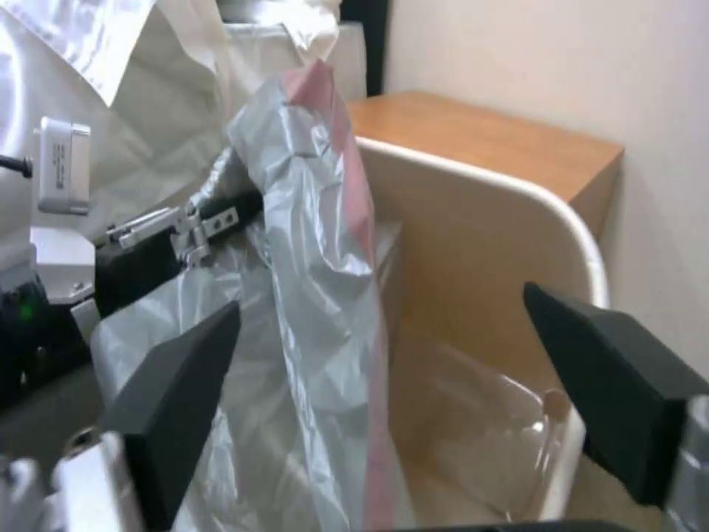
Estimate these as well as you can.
From the viewpoint of this photo, the surface at 66,339 is 213 mm away.
From the lens, the surface at 60,92 is about 369 mm away.
Seen from the camera, the surface at 71,326 lies at a depth of 212 mm.
The distance from the camera to the surface at 255,57 is 577 mm.
